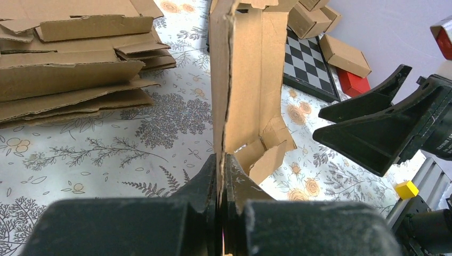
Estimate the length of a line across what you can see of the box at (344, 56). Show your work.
Physical size: about 14.7 cm
Edges: (319, 44), (371, 70)
Apparent size = sqrt((371 - 319)^2 + (70 - 44)^2) = 58 px
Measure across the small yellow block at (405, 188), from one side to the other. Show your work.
Physical size: about 3.4 cm
Edges: (404, 182), (409, 198)
Apparent size = sqrt((409 - 404)^2 + (198 - 182)^2) = 17 px
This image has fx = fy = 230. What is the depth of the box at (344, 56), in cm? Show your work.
Depth = focal length * physical size / apparent size = 230 * 14.7 / 58 = 58.3 cm
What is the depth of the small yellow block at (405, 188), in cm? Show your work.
Depth = focal length * physical size / apparent size = 230 * 3.4 / 17 = 46.0 cm
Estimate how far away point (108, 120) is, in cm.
26.5
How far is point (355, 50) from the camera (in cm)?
61.4
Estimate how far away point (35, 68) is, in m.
0.17
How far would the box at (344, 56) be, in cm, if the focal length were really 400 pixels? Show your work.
Depth = focal length * physical size / apparent size = 400 * 14.7 / 58 = 101.4 cm
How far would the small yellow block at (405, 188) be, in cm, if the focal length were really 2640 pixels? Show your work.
Depth = focal length * physical size / apparent size = 2640 * 3.4 / 17 = 528.0 cm
